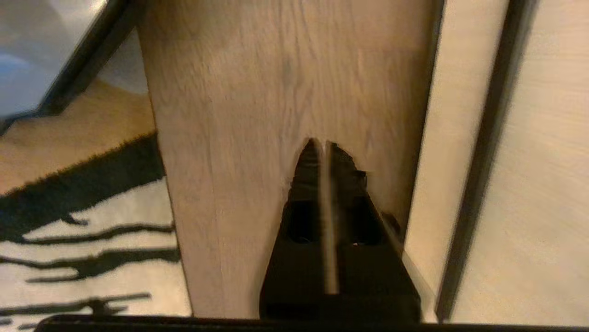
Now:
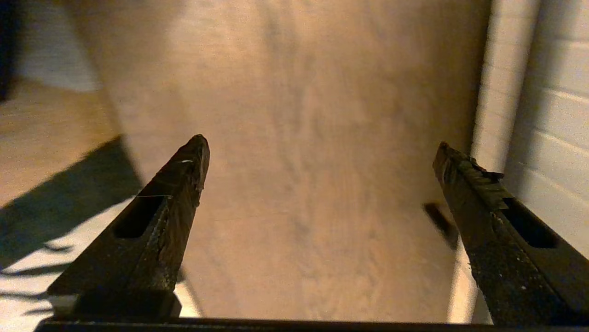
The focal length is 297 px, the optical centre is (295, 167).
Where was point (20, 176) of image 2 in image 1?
[65, 153]
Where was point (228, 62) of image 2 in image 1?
[250, 87]
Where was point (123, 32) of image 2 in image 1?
[177, 56]
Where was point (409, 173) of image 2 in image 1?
[373, 187]
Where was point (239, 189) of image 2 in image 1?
[241, 185]
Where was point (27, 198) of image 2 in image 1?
[64, 172]
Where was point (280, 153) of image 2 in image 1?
[278, 160]
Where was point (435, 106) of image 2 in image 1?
[394, 138]
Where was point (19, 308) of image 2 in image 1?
[23, 275]
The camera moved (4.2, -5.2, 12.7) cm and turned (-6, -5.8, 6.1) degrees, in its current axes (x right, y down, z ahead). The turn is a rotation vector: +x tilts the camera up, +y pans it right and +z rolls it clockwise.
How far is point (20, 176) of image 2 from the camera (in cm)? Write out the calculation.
Match in image 1: (65, 153)
Lens distortion: small
With the camera's turn undone = (65, 153) rotated by (6, 5.8, -6.1) degrees = (107, 145)
Parallax in x = 107 - 20 = 87 px
Pixels from centre = 107 - 295 = -188 px
Depth = (focal length × move right - pixels from centre × move ahead) / parallax = (297 × 4.2 - (-188) × 12.7) / 87 = (1247.4 - (-2387.6)) / 87 = 3635 / 87 = 41.8 cm
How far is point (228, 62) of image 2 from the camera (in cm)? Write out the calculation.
Match in image 1: (250, 87)
Lens distortion: small
With the camera's turn undone = (250, 87) rotated by (6, 5.8, -6.1) degrees = (269, 58)
Parallax in x = 269 - 228 = 41 px
Pixels from centre = 269 - 295 = -26 px
Depth = (focal length × move right - pixels from centre × move ahead) / parallax = (297 × 4.2 - (-26) × 12.7) / 41 = (1247.4 - (-330.2)) / 41 = 1577.6 / 41 = 38.5 cm
